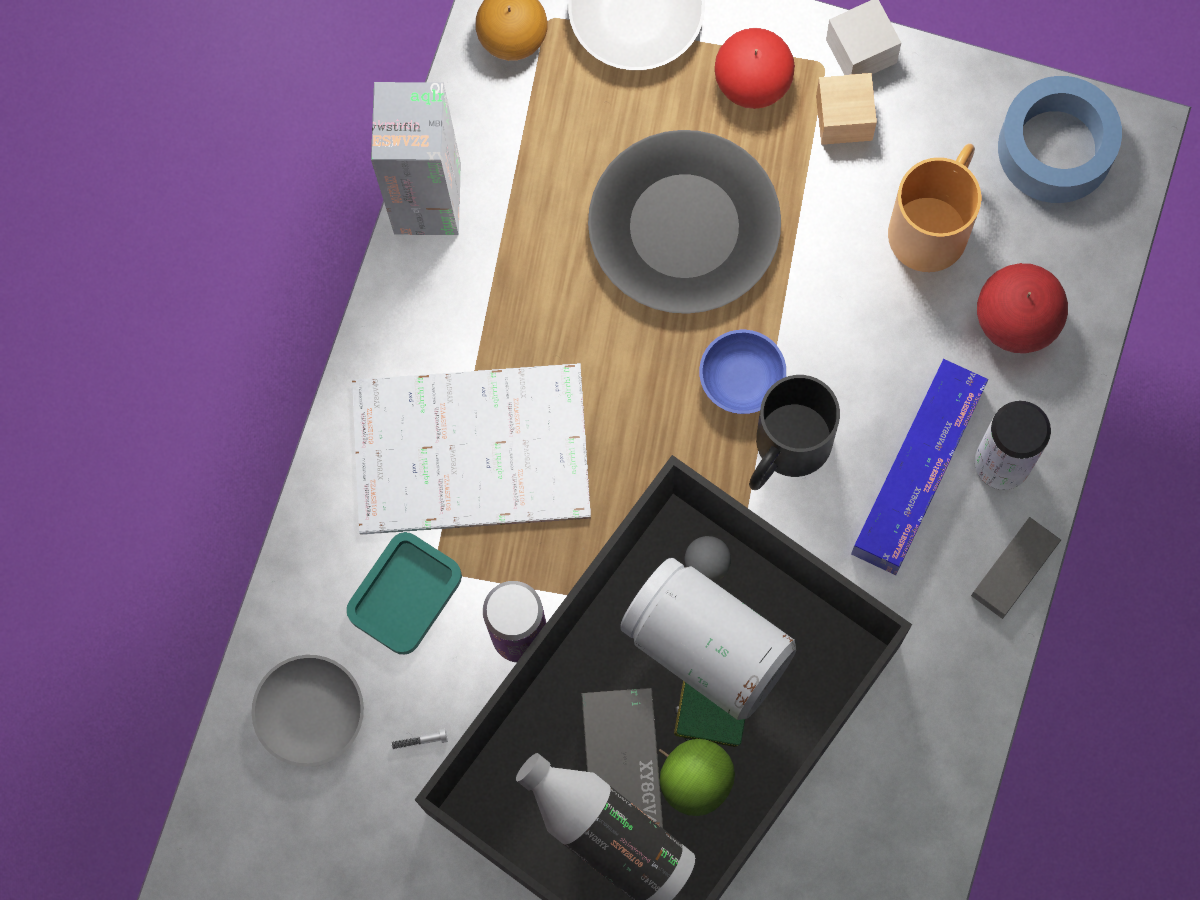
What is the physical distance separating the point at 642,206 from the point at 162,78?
1.01 meters

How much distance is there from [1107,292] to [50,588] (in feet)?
4.44

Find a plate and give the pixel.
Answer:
[684, 221]

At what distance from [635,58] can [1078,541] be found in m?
0.94

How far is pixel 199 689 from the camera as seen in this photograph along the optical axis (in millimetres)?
3121

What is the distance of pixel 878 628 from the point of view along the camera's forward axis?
2378 mm

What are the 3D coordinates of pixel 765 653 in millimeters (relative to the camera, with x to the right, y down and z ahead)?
(144, 177, 2285)

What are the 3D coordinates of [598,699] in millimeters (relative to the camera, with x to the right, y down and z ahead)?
(-1, 222, 2337)

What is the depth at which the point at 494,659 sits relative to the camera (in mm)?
2427

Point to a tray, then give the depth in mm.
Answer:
(404,593), 2440 mm

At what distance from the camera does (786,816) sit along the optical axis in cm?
238.7

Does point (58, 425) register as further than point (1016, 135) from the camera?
Yes

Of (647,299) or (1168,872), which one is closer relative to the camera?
(647,299)

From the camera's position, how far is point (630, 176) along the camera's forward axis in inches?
99.26

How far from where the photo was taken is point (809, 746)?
7.869 ft

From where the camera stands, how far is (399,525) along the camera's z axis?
8.033 feet

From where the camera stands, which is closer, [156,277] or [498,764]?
[498,764]

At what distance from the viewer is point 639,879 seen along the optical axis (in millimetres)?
2260

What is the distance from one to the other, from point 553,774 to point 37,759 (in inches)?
41.68
